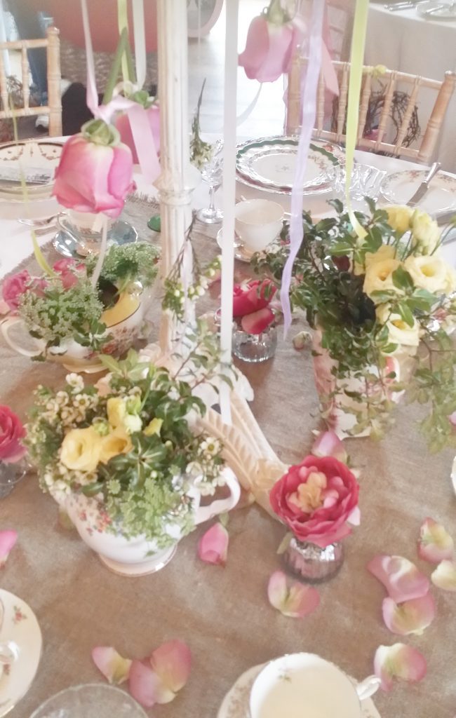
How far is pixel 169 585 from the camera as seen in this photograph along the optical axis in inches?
25.6

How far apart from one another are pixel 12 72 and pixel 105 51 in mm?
846

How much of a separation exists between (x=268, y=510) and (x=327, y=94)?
4.91ft

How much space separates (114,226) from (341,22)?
1.68 meters

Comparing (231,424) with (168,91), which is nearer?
(168,91)

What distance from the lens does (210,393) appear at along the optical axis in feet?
2.48

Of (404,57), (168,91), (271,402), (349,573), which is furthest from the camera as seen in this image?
(404,57)

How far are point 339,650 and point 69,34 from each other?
3209 mm

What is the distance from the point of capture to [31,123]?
3.04 metres

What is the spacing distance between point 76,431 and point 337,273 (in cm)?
35

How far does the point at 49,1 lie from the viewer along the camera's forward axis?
2.93 meters

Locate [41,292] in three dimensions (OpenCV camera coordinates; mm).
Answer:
(-254, -91, 835)

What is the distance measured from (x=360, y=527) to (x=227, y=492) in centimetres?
16

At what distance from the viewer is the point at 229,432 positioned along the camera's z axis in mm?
773

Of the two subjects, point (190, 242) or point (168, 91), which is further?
point (190, 242)

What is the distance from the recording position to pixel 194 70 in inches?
26.2

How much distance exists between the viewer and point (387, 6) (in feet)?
6.85

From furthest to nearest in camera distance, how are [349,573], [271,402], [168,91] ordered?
[271,402], [349,573], [168,91]

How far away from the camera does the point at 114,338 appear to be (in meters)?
0.86

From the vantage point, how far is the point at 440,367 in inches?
26.6

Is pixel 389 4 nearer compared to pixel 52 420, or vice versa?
pixel 52 420

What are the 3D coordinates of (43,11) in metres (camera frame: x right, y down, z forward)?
(-0.90, -1.70, 2.99)

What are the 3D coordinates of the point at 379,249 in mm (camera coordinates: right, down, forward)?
(162, -117, 655)
